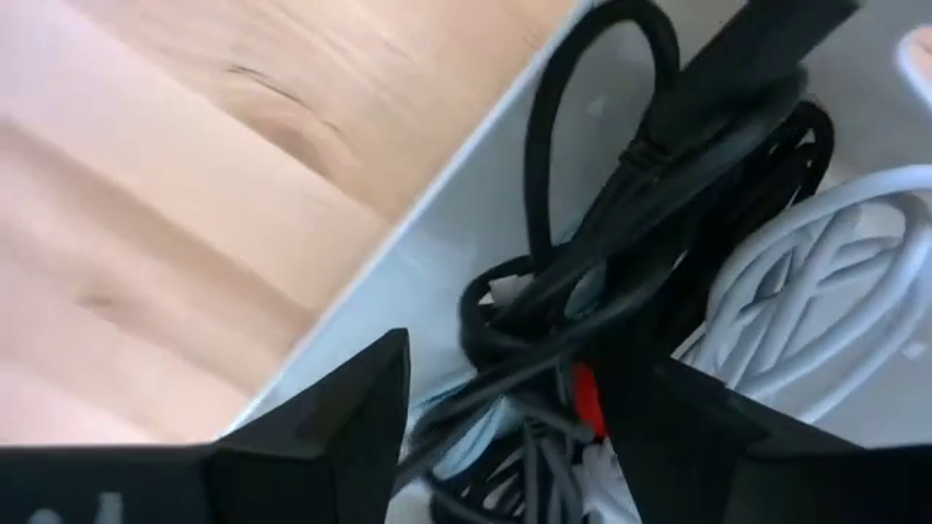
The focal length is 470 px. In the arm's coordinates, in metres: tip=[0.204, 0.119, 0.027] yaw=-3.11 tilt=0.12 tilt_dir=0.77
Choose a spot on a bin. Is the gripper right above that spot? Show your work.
Bin: pixel (439, 248)
Where the gripper would land: (508, 344)
Error right in the image: about -0.022 m
Error up in the image: about 0.006 m
Image right, in the arm's axes = (cos(yaw), sin(yaw)) = (cos(-3.11), sin(-3.11)) = (-1.000, -0.032)
Image up, in the arm's axes = (-sin(yaw), cos(yaw)) = (0.032, -1.000)
Move = error right * image right + error up * image up = -0.022 * (-1.000, -0.032) + 0.006 * (0.032, -1.000) = (0.022, -0.005) m
New position = tip + move = (0.204, 0.119) + (0.022, -0.005) = (0.226, 0.114) m
Distance to move = sqrt(0.022^2 + (-0.005)^2) = 0.023 m
Lined up (within 0.02 m)? 0.023 >= 0.02, so no
